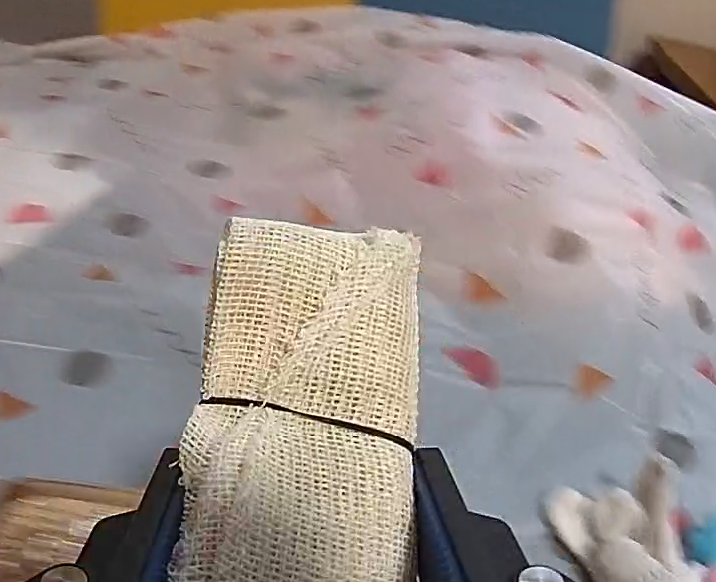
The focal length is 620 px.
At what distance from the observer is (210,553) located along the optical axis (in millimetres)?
90

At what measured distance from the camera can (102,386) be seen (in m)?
0.354

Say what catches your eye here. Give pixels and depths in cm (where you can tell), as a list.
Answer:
- patterned tablecloth-covered table (214, 223)
- thin dark band (323, 419)
- grey knitted plush toy (613, 542): 27.9 cm

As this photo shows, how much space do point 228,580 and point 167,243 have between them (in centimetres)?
42.3

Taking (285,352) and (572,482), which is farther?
(572,482)

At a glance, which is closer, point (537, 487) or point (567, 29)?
point (537, 487)

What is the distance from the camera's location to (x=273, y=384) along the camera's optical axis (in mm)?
111

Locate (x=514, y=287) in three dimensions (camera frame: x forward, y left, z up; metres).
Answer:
(0.420, -0.109, 0.003)

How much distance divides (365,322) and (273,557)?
0.050 metres

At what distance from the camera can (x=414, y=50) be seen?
2.143ft

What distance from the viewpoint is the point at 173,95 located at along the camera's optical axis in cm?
67.5

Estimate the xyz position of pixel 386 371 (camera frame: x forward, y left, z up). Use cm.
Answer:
(11.6, -0.5, -1.5)

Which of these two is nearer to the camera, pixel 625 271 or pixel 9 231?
pixel 625 271

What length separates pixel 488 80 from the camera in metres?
0.592

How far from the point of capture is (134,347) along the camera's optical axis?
0.378 metres

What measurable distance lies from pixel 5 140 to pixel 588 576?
0.598 m

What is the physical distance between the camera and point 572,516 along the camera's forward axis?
308mm

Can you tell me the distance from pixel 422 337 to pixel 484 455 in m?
0.099
